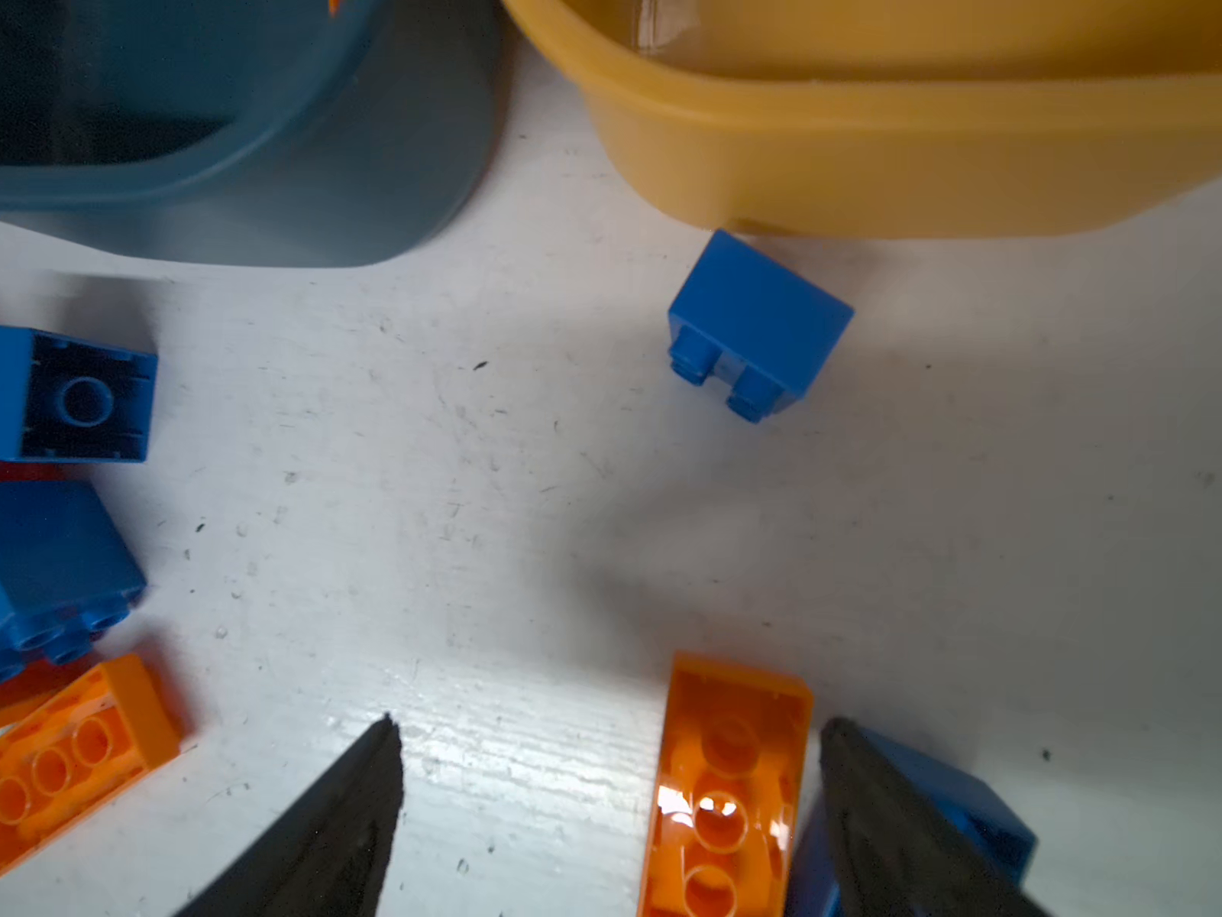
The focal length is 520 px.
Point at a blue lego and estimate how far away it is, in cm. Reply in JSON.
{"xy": [758, 325], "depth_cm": 10.2}
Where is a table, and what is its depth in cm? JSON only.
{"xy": [438, 476], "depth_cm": 14.4}
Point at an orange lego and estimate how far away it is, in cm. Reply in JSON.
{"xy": [730, 785], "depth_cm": 11.7}
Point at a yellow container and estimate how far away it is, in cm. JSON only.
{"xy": [913, 166], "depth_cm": 8.0}
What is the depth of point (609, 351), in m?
0.138
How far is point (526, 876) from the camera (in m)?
0.136
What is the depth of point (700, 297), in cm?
10.4
